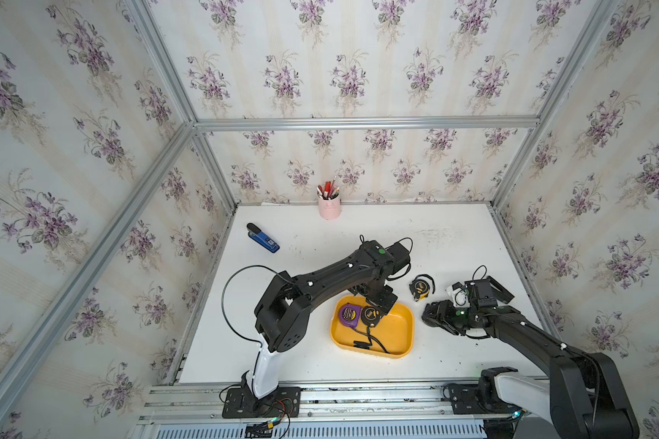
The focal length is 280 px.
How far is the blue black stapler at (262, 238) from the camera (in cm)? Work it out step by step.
True span ~ 16.2 cm
Endpoints: (246, 226), (278, 251)
Span in the image = sqrt((278 - 246)**2 + (251 - 226)**2) = 41 px
Depth = focal length * true span / span in the image = 280 * 16.2 / 41 = 110.6 cm
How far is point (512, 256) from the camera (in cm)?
108.7
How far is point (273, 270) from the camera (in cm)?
48.1
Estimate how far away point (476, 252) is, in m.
1.081
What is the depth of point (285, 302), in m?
0.544
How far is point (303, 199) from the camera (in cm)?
123.9
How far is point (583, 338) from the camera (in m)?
0.826
